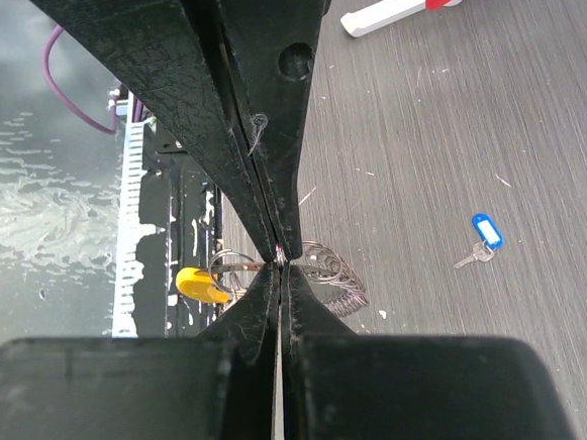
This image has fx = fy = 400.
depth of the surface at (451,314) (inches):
18.5
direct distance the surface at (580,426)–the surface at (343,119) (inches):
18.0
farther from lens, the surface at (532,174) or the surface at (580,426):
surface at (532,174)
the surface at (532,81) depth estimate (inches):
22.6
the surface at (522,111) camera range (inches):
22.0
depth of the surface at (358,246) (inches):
19.7
